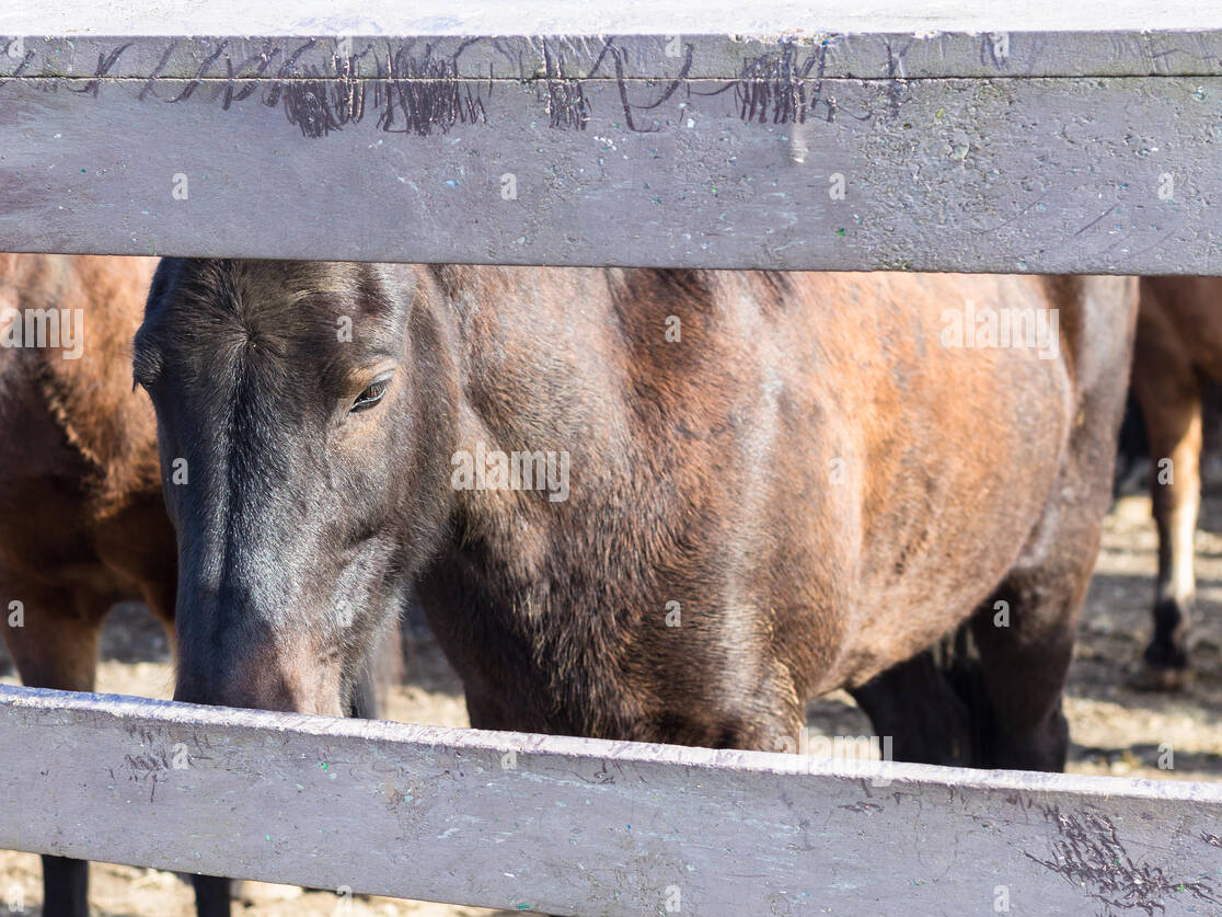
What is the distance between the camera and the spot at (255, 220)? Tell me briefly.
Depth: 2.05 m.

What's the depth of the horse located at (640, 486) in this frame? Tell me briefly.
About 2.73 m.

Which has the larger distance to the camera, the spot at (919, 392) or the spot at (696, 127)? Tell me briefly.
The farther one is the spot at (919, 392).

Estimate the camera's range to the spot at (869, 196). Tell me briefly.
1.95 m, roughly.

